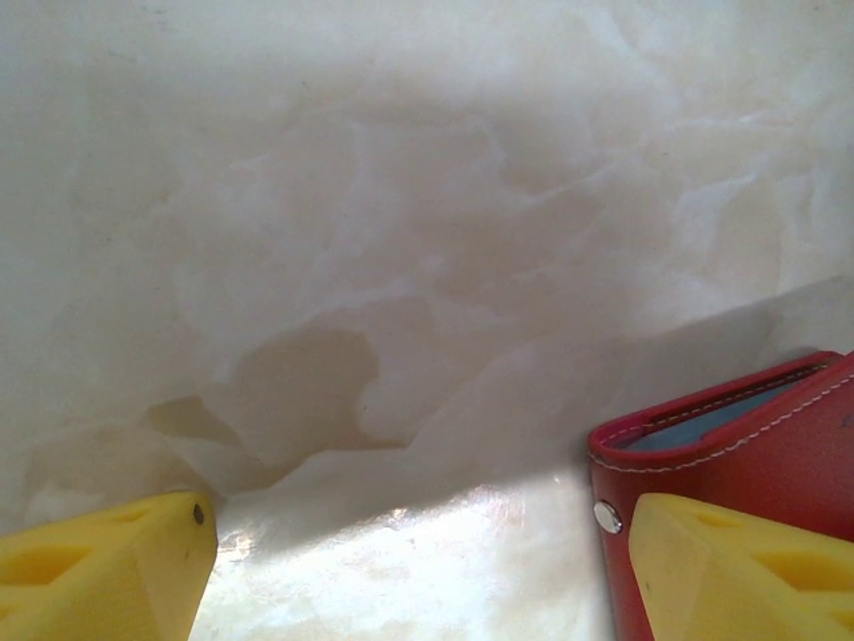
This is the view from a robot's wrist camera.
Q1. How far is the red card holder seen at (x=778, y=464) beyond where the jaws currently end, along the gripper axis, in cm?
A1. 0.8

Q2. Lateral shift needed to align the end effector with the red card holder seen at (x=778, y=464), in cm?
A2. right: 6.8

